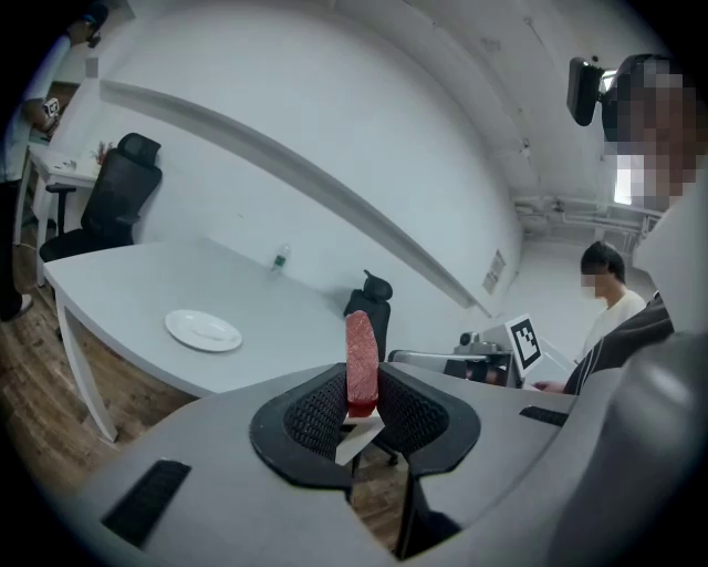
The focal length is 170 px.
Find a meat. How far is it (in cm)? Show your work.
Pixel: (362, 351)
Opposite edges: (346, 364), (377, 363)
Apparent size = √((377 - 346)² + (364 - 363)²) = 31 px
True size ≈ 1.9 cm
Distance from the camera = focal length × true size / apparent size = 170 × 1.9 / 31 = 10.4 cm
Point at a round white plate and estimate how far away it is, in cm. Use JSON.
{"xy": [207, 337], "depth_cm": 28.5}
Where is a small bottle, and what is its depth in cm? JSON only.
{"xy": [279, 265], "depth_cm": 105.8}
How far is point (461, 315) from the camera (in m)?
2.102
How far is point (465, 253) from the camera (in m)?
1.585
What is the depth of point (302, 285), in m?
1.189
